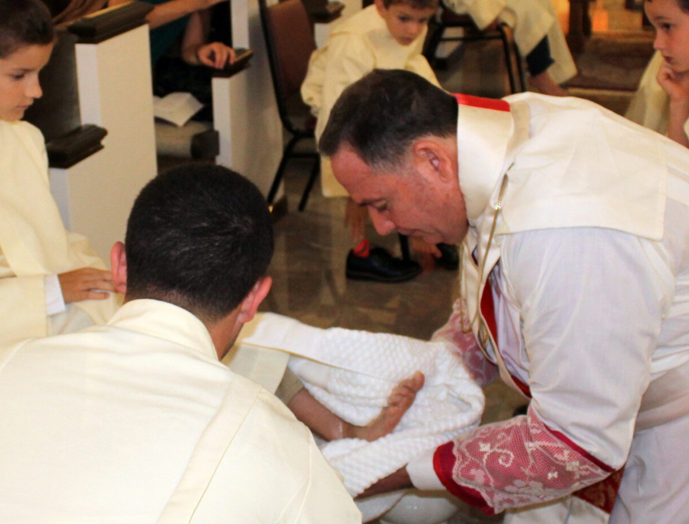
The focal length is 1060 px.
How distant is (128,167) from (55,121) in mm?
392

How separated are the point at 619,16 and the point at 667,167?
6599 mm

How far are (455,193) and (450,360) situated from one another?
534 millimetres

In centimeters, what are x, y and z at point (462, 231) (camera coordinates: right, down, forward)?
(18, -5, 163)

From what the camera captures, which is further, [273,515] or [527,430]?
[527,430]

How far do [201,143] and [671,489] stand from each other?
88.3 inches

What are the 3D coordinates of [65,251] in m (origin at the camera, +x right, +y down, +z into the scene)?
(-0.59, -0.02, 2.23)

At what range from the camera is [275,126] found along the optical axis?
4236 mm

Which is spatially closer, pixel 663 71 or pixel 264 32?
pixel 663 71

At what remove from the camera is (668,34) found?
256 cm

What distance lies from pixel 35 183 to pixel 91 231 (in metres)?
0.51

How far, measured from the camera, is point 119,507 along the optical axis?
0.95m

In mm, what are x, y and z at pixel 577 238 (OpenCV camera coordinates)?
(321, -32, 1464)

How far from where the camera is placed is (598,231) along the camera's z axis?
1469 mm

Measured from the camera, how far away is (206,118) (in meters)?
3.81

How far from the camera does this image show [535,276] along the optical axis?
1.49m

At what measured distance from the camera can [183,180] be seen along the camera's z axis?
1.21m

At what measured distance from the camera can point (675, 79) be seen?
2.85 metres

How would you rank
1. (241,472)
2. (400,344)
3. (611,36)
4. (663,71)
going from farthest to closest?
1. (611,36)
2. (663,71)
3. (400,344)
4. (241,472)

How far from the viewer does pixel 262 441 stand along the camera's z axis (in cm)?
101

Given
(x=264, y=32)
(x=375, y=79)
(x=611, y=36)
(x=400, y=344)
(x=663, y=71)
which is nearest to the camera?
(x=375, y=79)

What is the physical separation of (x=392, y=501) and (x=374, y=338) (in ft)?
1.08

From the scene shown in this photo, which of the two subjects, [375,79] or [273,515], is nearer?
[273,515]
